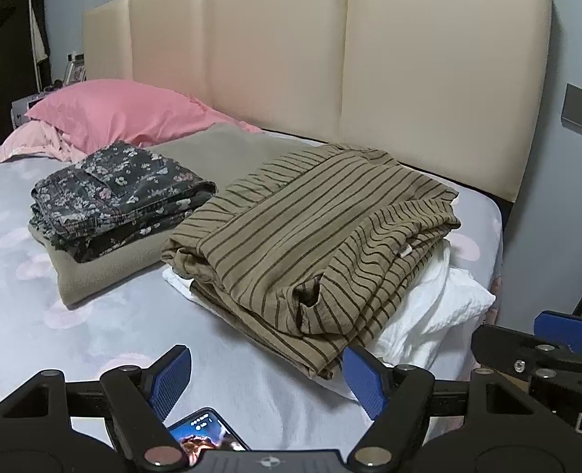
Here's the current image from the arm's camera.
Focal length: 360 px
Input: Compute the depth of the surface at (106,270) in camera coordinates.
Output: 39.6 cm
Input: How far is the surface at (356,52) from me, looking through this camera?
Output: 72.4 cm
Input: The surface at (214,106) closer than 50 cm to the lens? Yes or no?
Output: no
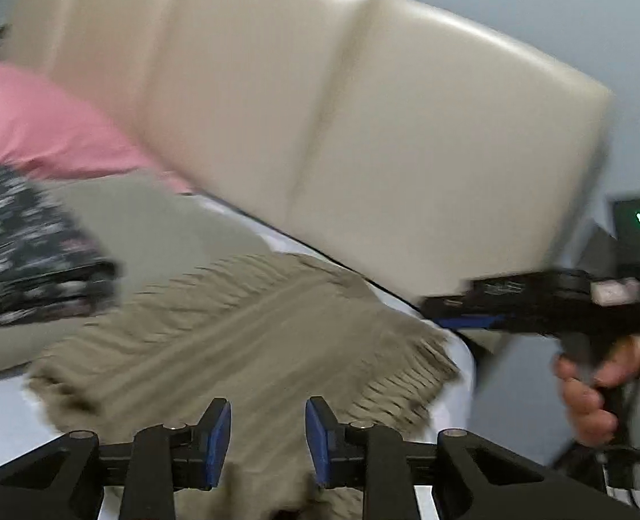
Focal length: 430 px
Input: Compute the depth of the surface at (134,40) in camera coordinates.
Output: 86.3 cm
Input: How far is the surface at (543,194) from me, looking through this camera?
Output: 61.4 cm
Input: The surface at (500,372) closer than 40 cm to the lens? Yes or no?
Output: no
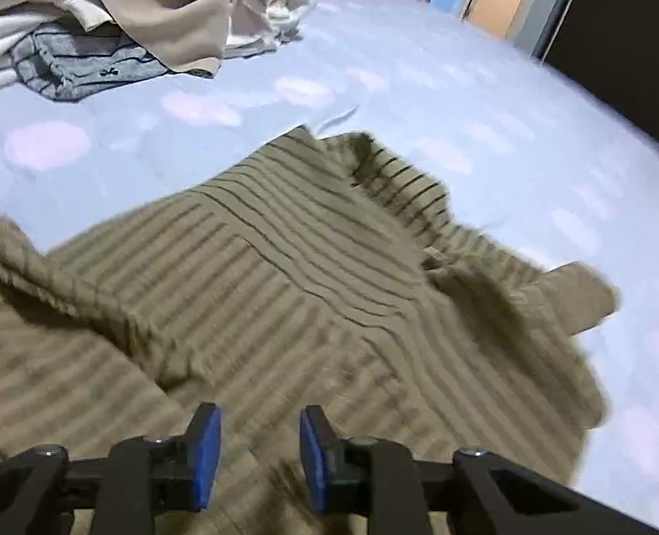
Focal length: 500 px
Input: Compute the depth of the surface at (3,398) in camera coordinates.
Output: 16.9 cm
Input: How far is the surface at (243,392) from me, looking through this camera?
Output: 21.2 cm
Input: The surface at (150,503) closer than 20 cm to the lens? Yes or no?
Output: yes
